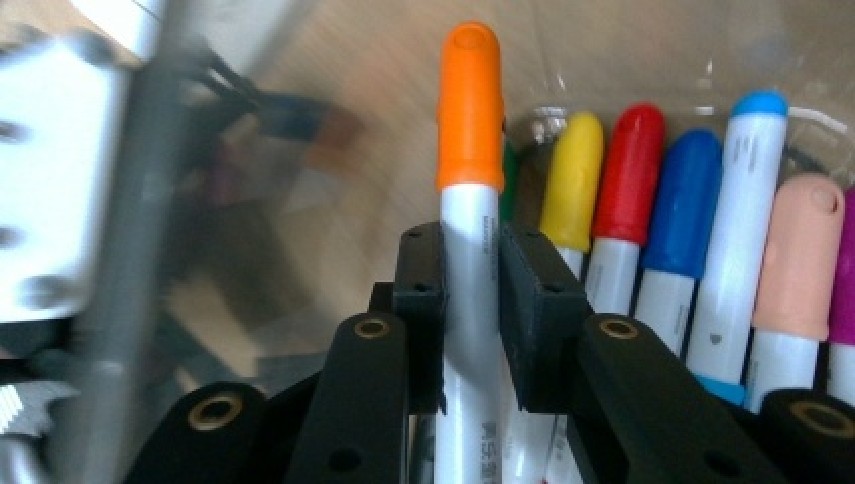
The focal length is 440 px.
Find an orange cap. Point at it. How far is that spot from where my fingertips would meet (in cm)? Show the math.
Where the fingertips would meet: at (461, 267), depth ≈ 11.2 cm
Orange cap: at (468, 99), depth ≈ 11.1 cm
Ahead = object depth − fingertip depth = 11.1 − 11.2 = -0.1 cm
Right of the fingertips ≈ 0.2 cm
Down from the fingertips ≈ -4.3 cm
Straight-line distance = √(ahead² + right² + down²) = √((-0.1)² + 0.2² + (-4.3)²) = 4.3 cm
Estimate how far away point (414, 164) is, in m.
0.191
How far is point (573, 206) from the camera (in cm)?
14.4
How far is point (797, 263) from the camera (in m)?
0.124
